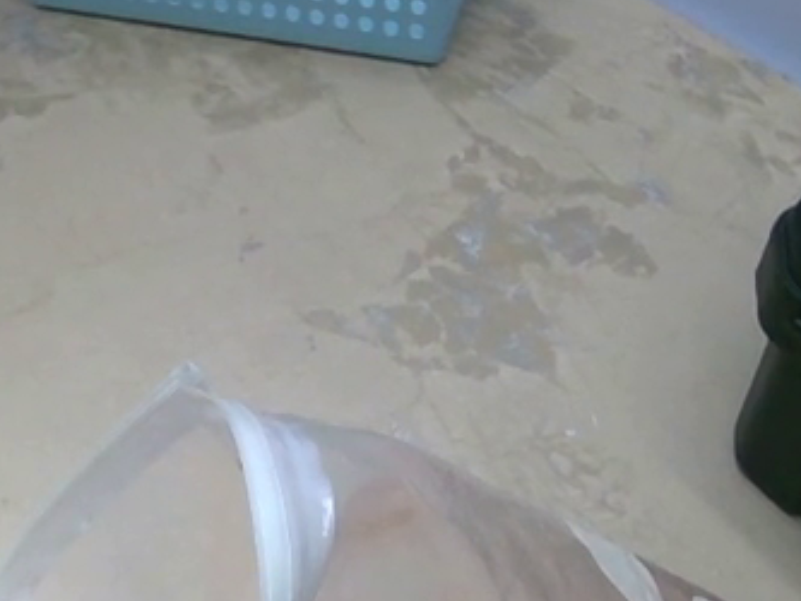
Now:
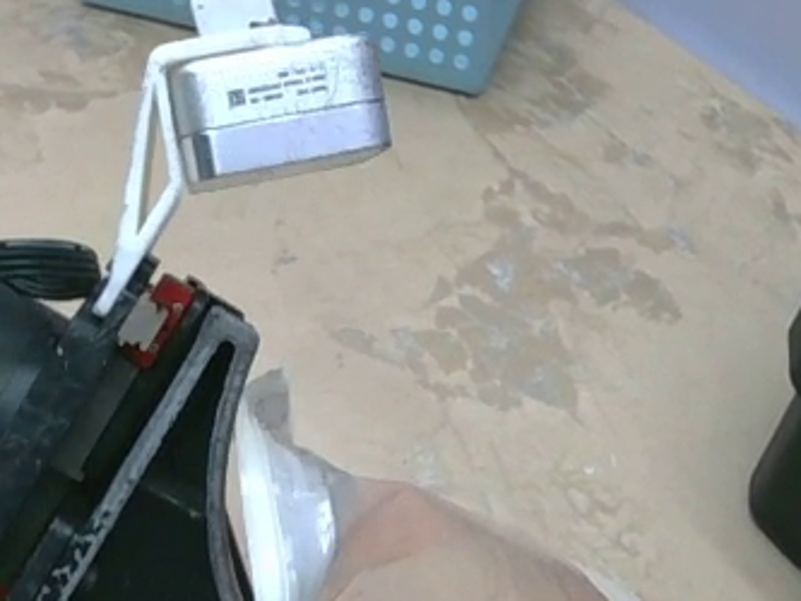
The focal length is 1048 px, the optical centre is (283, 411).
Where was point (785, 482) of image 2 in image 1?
[766, 427]
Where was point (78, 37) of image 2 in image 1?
[33, 42]
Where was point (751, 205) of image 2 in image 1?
[723, 150]
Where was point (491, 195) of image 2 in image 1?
[457, 164]
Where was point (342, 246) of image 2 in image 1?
[308, 228]
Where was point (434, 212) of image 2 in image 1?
[399, 186]
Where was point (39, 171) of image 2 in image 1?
[1, 180]
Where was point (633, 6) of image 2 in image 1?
out of view
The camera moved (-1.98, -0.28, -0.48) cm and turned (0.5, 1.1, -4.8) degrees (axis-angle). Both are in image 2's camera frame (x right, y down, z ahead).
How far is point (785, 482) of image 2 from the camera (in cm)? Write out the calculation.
Same point in image 1: (766, 427)
Lens distortion: small
With the camera's turn undone = (766, 427) rotated by (-0.5, -1.1, 4.8) degrees = (739, 475)
Parallax in x = 739 - 785 = -46 px
Pixels from centre = 739 - 283 = 456 px
Depth = (focal length × move right - pixels from centre × move ahead) / parallax = (1048 × (-1.98) - 456 × (-0.48)) / (-46) = (-2075.04 - (-218.88)) / (-46) = -1856.16 / (-46) = 40.4 cm
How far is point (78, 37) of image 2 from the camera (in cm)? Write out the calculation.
Same point in image 1: (33, 42)
Lens distortion: small
With the camera's turn undone = (33, 42) rotated by (-0.5, -1.1, 4.8) degrees = (44, 30)
Parallax in x = 44 - 78 = -34 px
Pixels from centre = 44 - 283 = -239 px
Depth = (focal length × move right - pixels from centre × move ahead) / parallax = (1048 × (-1.98) - (-239) × (-0.48)) / (-34) = (-2075.04 - 114.72) / (-34) = -2189.76 / (-34) = 64.4 cm
